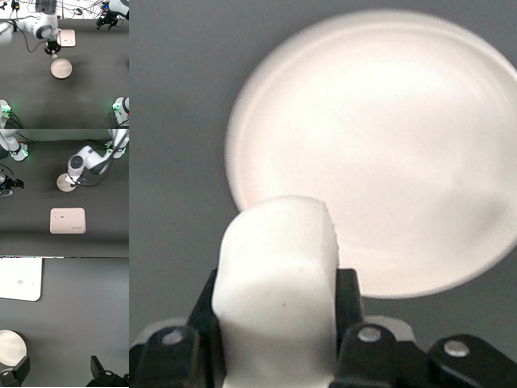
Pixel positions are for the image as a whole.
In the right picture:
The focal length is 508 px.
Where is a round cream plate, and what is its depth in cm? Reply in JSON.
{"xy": [405, 149], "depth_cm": 33.9}
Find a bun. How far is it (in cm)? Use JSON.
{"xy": [276, 286], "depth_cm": 13.2}
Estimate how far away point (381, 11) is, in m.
0.309
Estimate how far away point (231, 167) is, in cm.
33.1
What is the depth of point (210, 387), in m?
0.127
